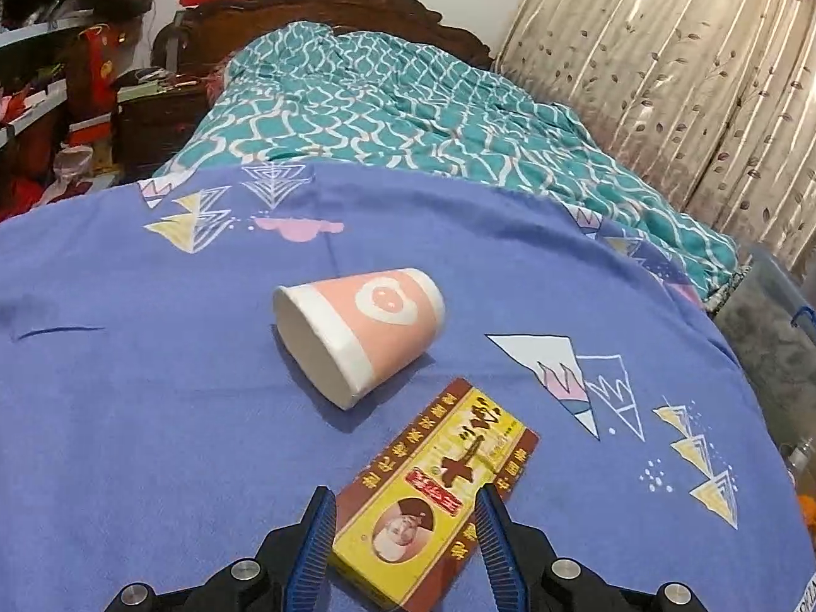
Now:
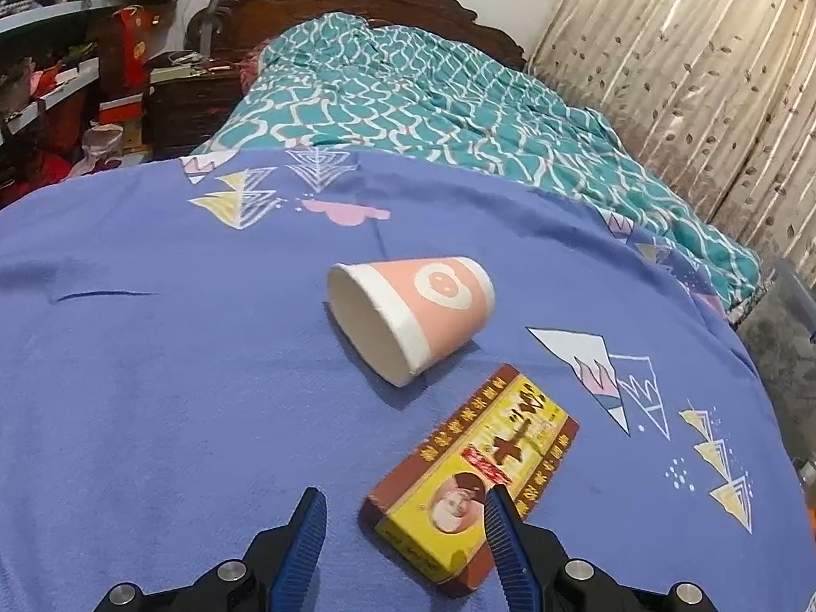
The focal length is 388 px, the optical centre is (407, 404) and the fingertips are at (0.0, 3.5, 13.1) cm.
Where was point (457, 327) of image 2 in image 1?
[403, 343]
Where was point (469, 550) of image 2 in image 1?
[415, 579]
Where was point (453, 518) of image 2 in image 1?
[397, 546]
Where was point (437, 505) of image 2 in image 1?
[380, 533]
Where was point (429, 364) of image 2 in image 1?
[375, 384]
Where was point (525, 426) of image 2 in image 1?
[477, 444]
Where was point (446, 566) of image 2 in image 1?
[391, 596]
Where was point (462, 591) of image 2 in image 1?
out of view
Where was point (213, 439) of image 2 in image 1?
[164, 472]
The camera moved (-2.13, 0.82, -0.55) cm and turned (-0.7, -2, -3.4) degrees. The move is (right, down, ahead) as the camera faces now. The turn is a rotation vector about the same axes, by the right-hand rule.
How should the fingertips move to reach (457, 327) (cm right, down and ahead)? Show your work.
Same point in image 1: (403, 343)
Lens distortion: small
Corrected for the turn = (403, 343) rotated by (0.7, 2, 3.4) degrees = (420, 338)
Parallax in x = 420 - 457 = -37 px
Pixels from centre = 420 - 407 = 13 px
Depth = (focal length * move right - pixels from centre * move ahead) / parallax = (388 * (-2.13) - 13 * (-0.55)) / (-37) = (-826.44 - (-7.15)) / (-37) = -819.29 / (-37) = 22.1 cm
Right of the camera = (x - centre x) * depth / focal length = (457 - 407) * 22.1 / 388 = 2.8 cm
Down from the camera = (y - centre y) * depth / focal length = (327 - 404) * 22.1 / 388 = -4.4 cm
Offset = (right, down, depth) - fingertips = (2.8, -4.4, 22.1) - (0.0, 3.5, 13.1) = (2.8, -7.9, 9.0) cm
Would closing now pinch that exact spot? no
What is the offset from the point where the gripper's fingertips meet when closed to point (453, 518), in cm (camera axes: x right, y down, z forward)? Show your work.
Same point in image 1: (397, 546)
Lens distortion: small
Corrected for the turn = (397, 546) rotated by (0.7, 2, 3.4) degrees = (402, 540)
Parallax in x = 402 - 453 = -51 px
Pixels from centre = 402 - 407 = -5 px
Depth = (focal length * move right - pixels from centre * move ahead) / parallax = (388 * (-2.13) - (-5) * (-0.55)) / (-51) = (-826.44 - 2.75) / (-51) = -829.19 / (-51) = 16.3 cm
Right of the camera ~ 2.0 cm
Down from the camera ~ 5.0 cm
Offset = (right, down, depth) - fingertips = (2.0, 5.0, 16.3) - (0.0, 3.5, 13.1) = (2.0, 1.5, 3.2) cm
Would closing now pinch that exact spot? no
